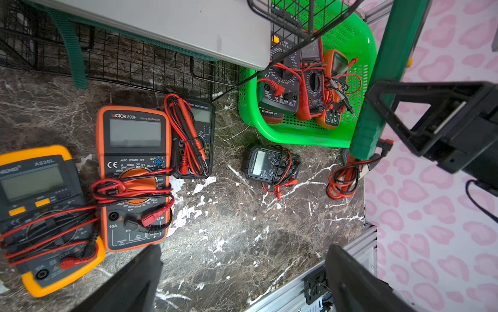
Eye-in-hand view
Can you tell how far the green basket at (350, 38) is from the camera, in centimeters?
The depth is 40.5 cm.
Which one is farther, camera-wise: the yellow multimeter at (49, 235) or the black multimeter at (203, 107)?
It would be the black multimeter.
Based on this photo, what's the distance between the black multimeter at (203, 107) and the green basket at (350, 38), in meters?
That's roughly 0.385 m.
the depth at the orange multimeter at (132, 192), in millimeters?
That's 208 mm.
